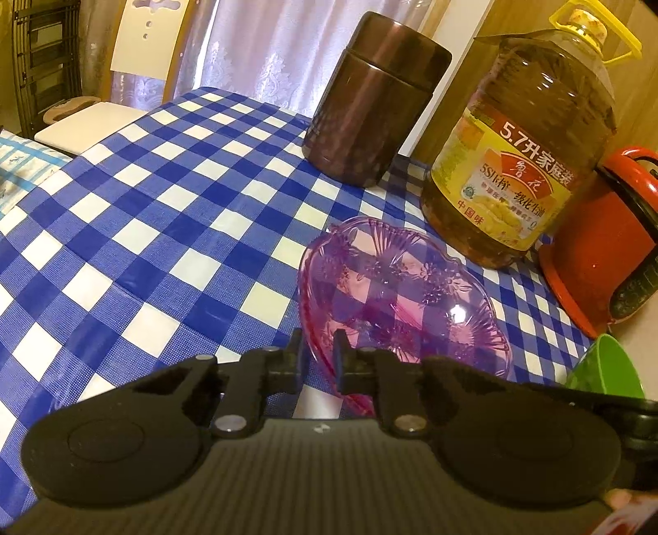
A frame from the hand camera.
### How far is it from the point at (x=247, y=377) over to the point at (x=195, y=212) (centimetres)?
~18.7cm

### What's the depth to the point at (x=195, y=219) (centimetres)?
~23.0cm

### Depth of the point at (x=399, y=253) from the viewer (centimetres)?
~28.0cm

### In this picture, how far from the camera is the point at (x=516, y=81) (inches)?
~8.6in

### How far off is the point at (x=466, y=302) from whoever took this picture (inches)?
~10.2in

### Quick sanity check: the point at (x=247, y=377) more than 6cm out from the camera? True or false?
true

